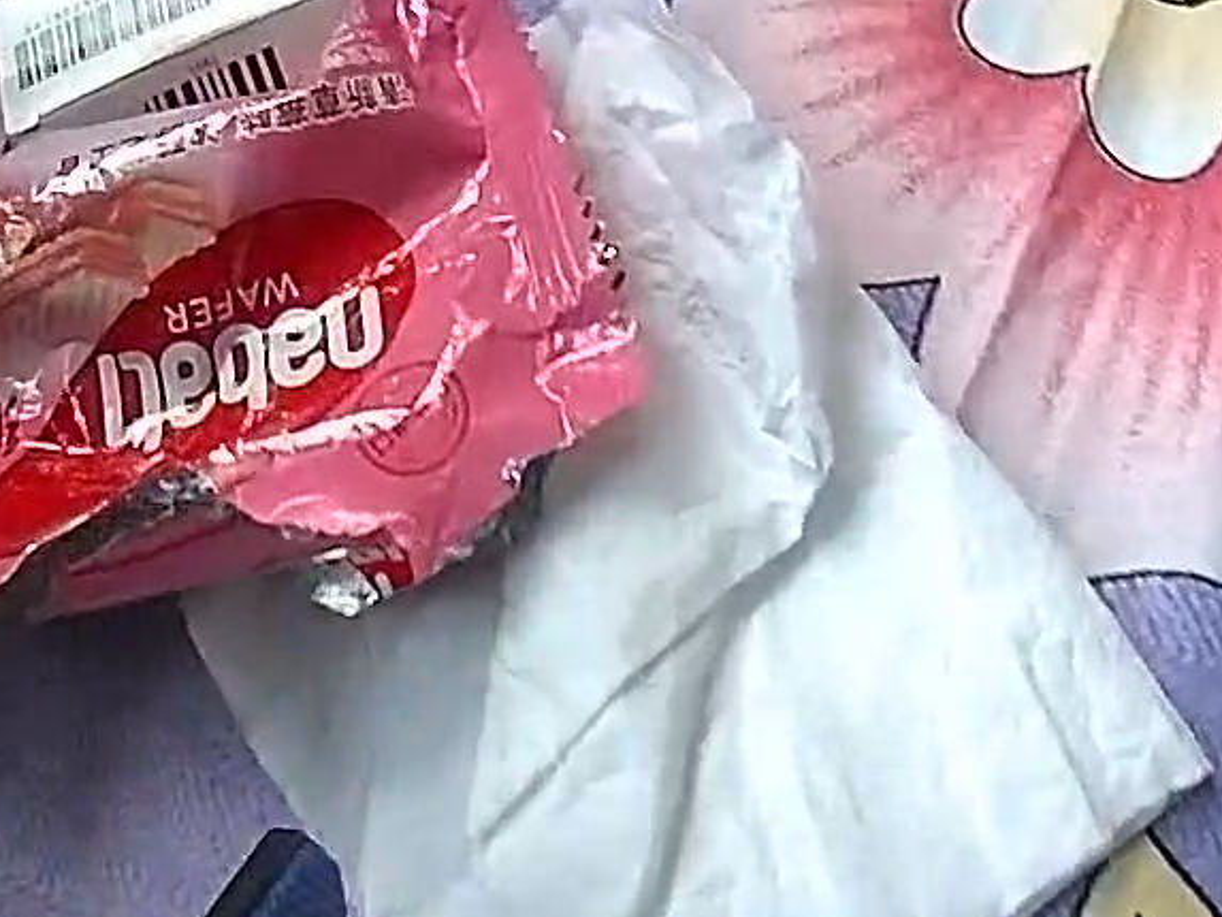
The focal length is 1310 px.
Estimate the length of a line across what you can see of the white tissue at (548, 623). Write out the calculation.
Actual size: about 8.8 cm
Edges: (290, 801), (914, 373)
Size in the image = sqrt((914 - 290)^2 + (801 - 373)^2) = 757 px
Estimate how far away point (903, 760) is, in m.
0.139
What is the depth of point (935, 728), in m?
0.140
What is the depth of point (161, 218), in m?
0.132
